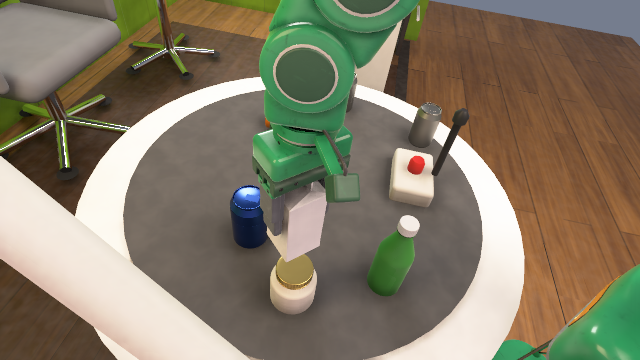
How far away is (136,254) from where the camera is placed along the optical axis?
2.149ft

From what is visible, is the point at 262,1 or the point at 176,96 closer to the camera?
the point at 176,96

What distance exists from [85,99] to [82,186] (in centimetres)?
71.0

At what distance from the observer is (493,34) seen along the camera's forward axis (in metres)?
3.42

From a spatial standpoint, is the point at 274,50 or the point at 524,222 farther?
the point at 524,222

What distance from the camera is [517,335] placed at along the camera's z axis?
4.663ft

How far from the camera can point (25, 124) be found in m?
1.94

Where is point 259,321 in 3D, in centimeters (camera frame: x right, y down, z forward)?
(-9.8, 22.9, 59.6)

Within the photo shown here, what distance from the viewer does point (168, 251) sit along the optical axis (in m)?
0.67

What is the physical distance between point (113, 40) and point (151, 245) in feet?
4.58

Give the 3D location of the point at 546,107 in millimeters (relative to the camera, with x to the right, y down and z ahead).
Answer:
(1607, -514, 2615)

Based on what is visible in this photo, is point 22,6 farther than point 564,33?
No

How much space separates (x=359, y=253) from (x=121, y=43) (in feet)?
8.72

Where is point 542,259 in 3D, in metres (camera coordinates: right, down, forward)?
(1.017, 0.363, 1.685)

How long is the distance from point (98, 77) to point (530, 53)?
3377 millimetres

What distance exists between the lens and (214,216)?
73.0 centimetres

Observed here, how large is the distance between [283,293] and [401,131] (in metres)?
0.58

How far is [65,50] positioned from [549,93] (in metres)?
3.02

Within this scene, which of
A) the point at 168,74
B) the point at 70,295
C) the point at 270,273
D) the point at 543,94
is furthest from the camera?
the point at 543,94

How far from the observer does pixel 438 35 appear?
327.4 cm

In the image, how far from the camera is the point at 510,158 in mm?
2172

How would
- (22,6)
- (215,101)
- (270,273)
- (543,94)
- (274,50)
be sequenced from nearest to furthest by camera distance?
1. (274,50)
2. (270,273)
3. (215,101)
4. (22,6)
5. (543,94)

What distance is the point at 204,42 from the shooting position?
2.73m
